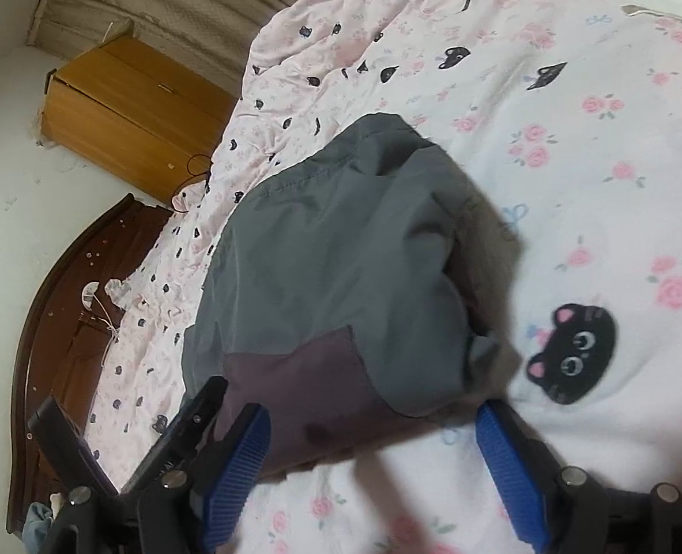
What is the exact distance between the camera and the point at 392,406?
0.349ft

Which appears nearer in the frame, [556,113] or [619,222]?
[619,222]

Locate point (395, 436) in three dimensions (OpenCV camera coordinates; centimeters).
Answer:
(2.1, 6.2, 12.8)

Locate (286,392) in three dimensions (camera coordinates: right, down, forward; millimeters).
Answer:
(-22, 46, 137)

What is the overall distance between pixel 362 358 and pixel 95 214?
200.7 cm

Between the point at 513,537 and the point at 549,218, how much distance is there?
11.8cm

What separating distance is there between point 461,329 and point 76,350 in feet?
5.423

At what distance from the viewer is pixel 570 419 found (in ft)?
0.259

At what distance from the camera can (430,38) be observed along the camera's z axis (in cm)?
33.8

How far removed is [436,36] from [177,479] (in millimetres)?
439

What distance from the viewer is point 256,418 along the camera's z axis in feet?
0.344

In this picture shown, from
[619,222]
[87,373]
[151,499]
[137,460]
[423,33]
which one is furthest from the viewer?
[87,373]

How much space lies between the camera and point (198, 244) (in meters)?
0.886

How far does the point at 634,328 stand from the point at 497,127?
0.138 meters

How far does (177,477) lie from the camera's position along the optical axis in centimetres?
7.1

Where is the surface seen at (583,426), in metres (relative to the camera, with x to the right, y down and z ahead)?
(0.067, 0.040, 0.075)

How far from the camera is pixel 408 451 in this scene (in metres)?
0.120

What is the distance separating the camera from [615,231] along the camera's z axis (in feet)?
0.318

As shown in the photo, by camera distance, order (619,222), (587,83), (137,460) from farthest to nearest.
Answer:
1. (137,460)
2. (587,83)
3. (619,222)

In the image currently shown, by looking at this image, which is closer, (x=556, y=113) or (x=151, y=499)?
(x=151, y=499)

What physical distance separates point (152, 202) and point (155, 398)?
155.7cm

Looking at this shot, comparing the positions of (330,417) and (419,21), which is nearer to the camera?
(330,417)

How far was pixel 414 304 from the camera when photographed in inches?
4.06
